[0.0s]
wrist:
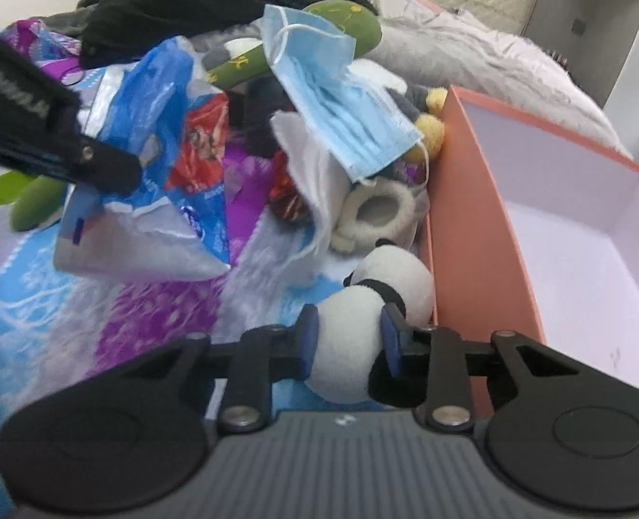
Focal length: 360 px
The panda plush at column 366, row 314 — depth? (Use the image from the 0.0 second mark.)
About 0.129 meters.
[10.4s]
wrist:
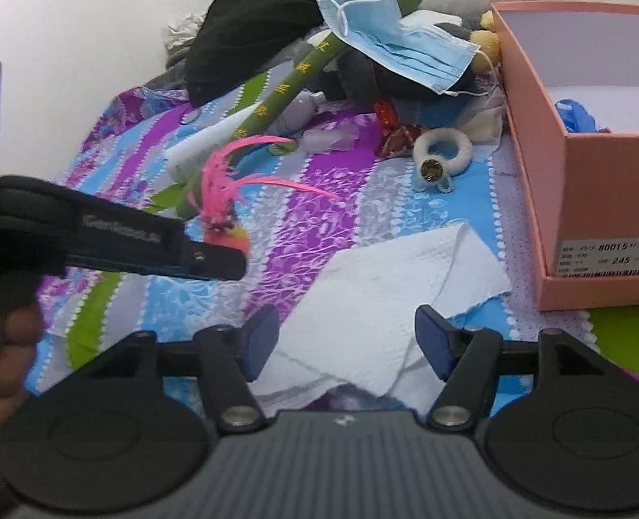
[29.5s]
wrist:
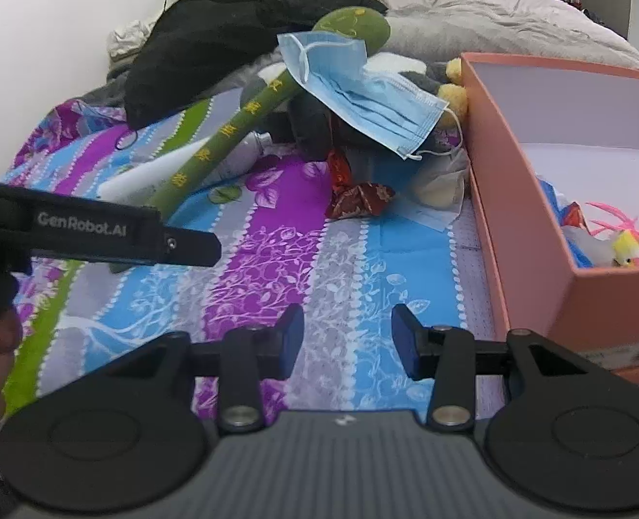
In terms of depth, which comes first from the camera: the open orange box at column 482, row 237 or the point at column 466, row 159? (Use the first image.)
The open orange box at column 482, row 237.
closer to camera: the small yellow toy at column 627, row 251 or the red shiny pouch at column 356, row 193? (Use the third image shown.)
The small yellow toy.
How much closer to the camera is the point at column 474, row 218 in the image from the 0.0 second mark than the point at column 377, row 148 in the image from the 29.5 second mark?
0.189 meters.
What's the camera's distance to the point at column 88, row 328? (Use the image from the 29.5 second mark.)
About 0.268 meters.
